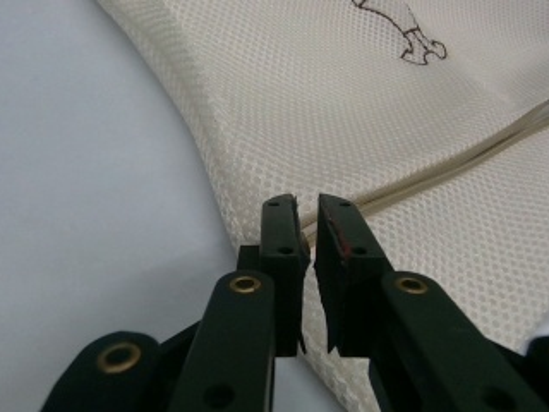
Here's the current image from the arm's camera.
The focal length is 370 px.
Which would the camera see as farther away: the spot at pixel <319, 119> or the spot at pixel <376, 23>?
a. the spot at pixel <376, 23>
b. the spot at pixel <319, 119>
a

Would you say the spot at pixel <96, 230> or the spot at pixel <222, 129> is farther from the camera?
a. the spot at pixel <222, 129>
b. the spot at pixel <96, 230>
a

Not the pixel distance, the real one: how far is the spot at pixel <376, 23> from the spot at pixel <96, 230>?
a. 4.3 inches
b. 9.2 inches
b

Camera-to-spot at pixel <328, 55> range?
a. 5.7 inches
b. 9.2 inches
b

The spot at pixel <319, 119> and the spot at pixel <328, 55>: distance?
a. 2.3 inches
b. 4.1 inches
a

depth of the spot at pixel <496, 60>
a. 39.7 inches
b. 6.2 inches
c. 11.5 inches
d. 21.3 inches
c

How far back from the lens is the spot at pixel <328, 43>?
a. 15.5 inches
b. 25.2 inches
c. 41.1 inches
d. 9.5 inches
d

